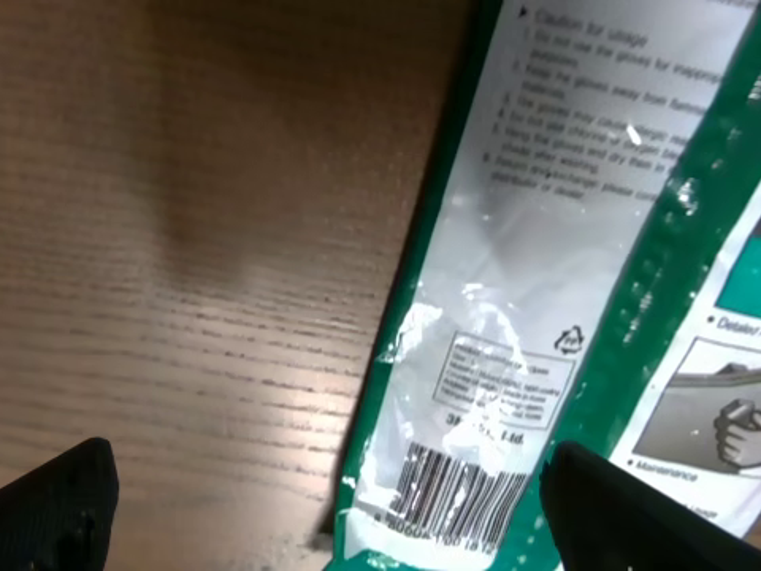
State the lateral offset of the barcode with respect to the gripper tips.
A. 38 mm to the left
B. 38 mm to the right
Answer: B.
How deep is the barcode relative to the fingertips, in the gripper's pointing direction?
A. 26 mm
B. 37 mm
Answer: B.
